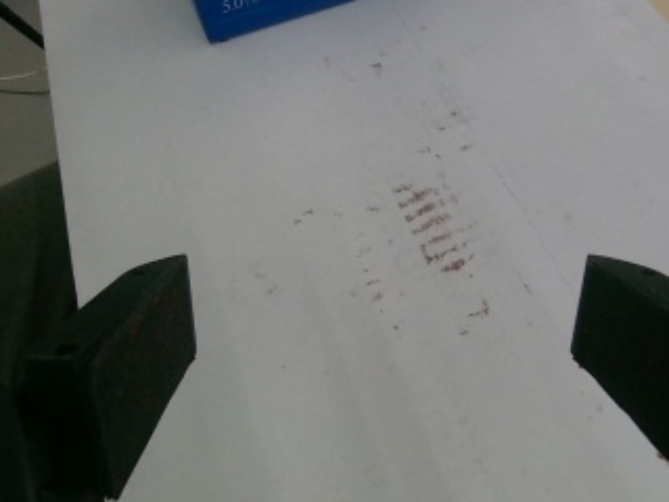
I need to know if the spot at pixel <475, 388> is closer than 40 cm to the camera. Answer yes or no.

yes

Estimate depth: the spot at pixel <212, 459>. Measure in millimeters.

258 mm

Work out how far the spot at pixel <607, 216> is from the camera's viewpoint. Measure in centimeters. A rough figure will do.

31 cm

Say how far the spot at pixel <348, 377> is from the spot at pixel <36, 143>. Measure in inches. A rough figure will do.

51 in

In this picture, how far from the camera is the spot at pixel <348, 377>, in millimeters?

273 mm

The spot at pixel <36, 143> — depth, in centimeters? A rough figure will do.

122 cm

